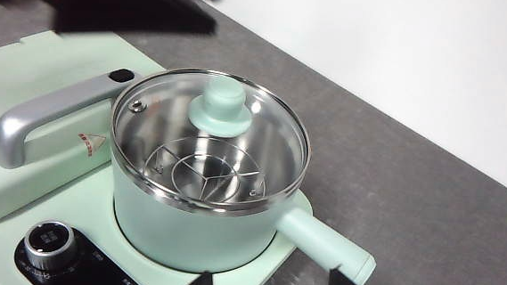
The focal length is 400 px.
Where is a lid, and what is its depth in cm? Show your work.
Position in the image: (241, 128)
Opposite edges: (112, 131), (309, 151)
Size in pixels = √((309 - 112)² + (151 - 131)²) = 198 px
True size ≈ 15.3 cm
Distance from the camera = focal length × true size / size in pixels = 400 × 15.3 / 198 = 30.9 cm
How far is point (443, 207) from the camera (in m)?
0.556
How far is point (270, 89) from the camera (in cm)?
64.0
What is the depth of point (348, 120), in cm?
63.8
